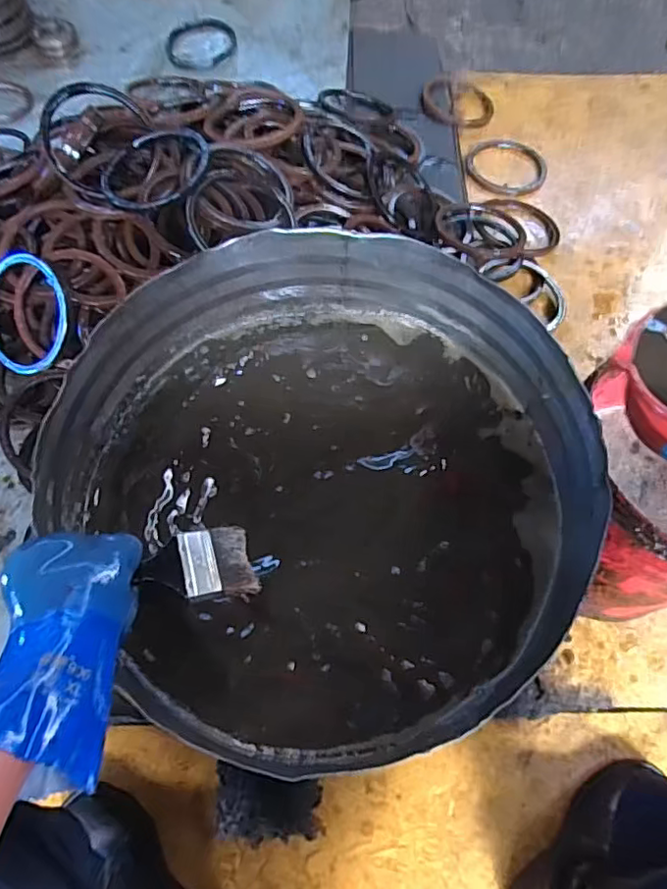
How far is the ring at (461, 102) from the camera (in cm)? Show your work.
Endpoints: (420, 92), (493, 114)
Real size ≈ 20.4 cm
Size in pixels = √((493 - 420)² + (114 - 92)²) = 76 px
Focal length ≈ 570 px
Distance = focal length · real size / size in pixels = 570 · 20.4 / 76 = 153.0 cm
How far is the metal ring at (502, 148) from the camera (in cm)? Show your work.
Endpoints: (464, 168), (547, 168)
Real size ≈ 20.9 cm
Size in pixels = 547 - 464 = 83 px
Distance = focal length · real size / size in pixels = 570 · 20.9 / 83 = 143.5 cm
